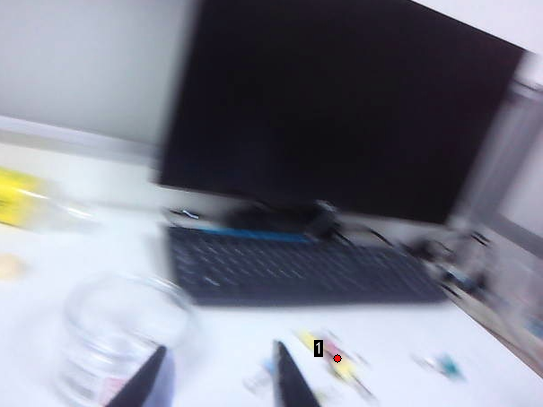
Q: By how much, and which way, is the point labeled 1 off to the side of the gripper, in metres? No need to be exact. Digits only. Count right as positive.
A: +0.09
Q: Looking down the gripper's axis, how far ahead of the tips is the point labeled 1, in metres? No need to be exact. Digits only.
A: 0.24
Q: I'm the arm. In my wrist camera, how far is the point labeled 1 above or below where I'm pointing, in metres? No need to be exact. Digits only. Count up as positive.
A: -0.29
